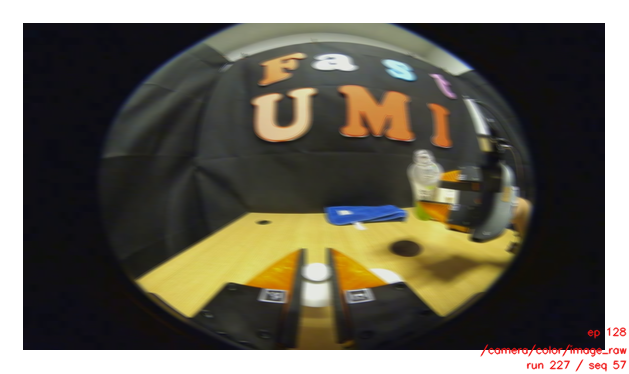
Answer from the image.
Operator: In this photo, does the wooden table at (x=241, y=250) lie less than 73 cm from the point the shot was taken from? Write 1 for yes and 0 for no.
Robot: 1
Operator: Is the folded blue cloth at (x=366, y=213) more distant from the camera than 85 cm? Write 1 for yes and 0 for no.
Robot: 0
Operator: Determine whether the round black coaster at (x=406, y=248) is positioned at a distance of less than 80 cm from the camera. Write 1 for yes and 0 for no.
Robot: 1
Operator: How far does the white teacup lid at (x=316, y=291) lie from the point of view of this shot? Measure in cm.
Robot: 8.4
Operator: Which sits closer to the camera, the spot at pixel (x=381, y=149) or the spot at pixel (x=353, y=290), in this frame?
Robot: spot at pixel (x=353, y=290)
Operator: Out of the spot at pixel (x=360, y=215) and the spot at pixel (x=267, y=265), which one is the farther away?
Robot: spot at pixel (x=360, y=215)
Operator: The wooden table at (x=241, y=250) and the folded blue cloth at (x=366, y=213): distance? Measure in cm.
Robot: 53.7
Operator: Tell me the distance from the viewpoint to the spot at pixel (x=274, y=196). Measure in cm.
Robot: 71.6
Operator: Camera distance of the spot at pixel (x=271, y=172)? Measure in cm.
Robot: 67.9
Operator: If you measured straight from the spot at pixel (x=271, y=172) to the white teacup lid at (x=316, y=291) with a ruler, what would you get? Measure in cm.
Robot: 65.6
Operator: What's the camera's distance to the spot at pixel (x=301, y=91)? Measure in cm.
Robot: 56.3
